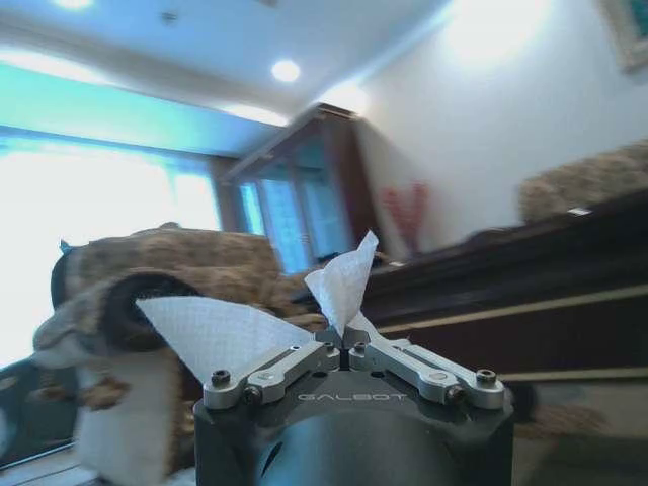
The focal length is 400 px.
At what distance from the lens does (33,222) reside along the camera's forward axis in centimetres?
318.3

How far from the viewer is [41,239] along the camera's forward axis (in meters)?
3.184

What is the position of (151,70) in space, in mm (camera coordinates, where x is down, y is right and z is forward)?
(-1390, -1324, 3087)

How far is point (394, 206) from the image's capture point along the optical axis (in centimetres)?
303.0

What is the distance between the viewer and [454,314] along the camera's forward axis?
2.028ft

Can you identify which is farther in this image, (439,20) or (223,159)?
(223,159)

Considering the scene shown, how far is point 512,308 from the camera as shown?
1.827 feet

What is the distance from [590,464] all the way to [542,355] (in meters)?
0.611

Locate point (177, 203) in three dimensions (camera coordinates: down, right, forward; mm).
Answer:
(-464, -1476, 4106)

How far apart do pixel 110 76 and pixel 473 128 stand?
264.2 centimetres

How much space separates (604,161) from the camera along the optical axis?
2.051 m

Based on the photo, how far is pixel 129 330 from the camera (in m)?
1.001

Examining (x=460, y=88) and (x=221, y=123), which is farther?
(x=221, y=123)

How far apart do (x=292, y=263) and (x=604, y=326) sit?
10.530 feet

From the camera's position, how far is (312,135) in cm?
336.4

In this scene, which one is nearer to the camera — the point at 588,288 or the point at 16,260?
the point at 588,288

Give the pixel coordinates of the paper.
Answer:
(221, 330)

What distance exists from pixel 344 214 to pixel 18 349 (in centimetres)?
260.7
